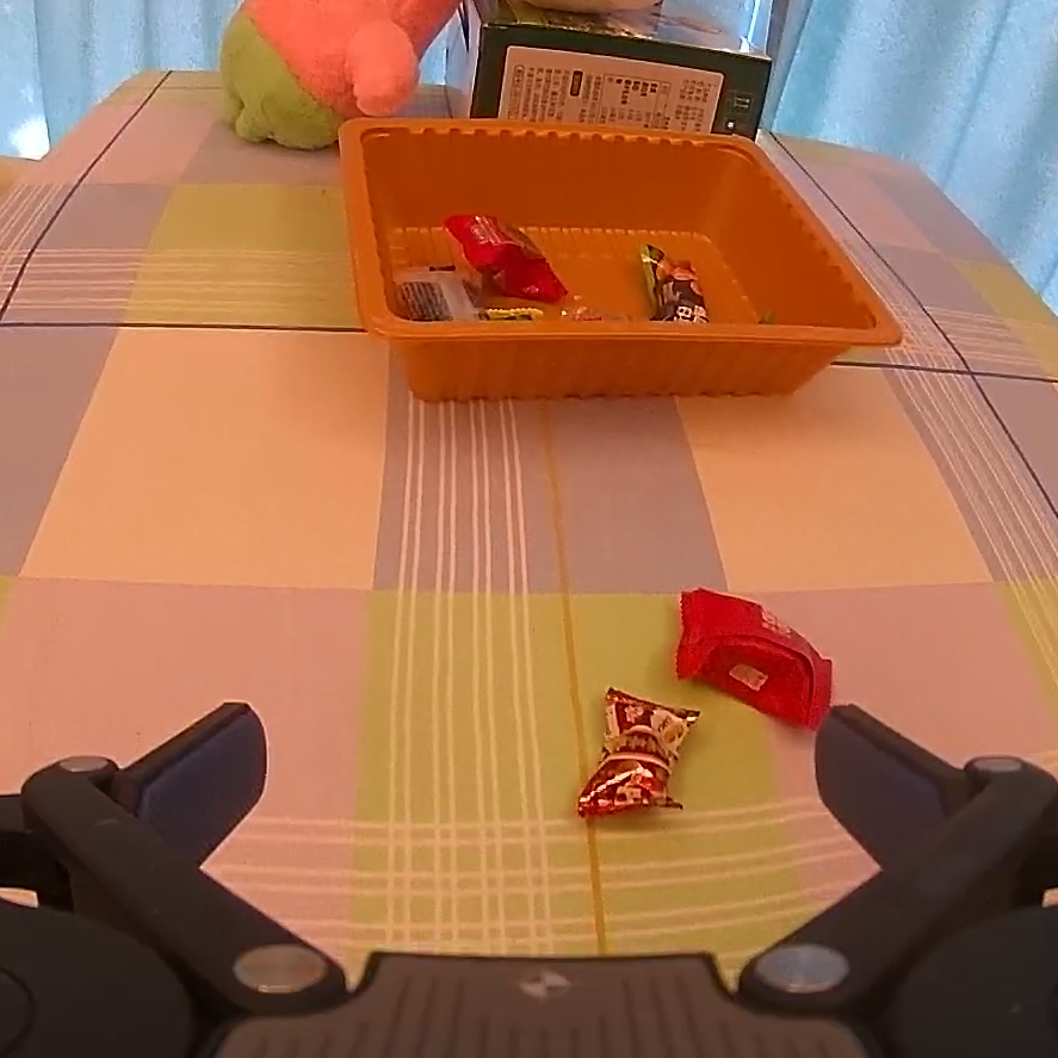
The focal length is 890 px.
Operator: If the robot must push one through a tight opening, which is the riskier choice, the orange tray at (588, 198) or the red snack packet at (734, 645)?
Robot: the orange tray
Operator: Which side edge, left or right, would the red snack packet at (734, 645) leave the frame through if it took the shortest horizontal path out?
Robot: right
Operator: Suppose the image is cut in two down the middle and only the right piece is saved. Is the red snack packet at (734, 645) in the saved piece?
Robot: yes
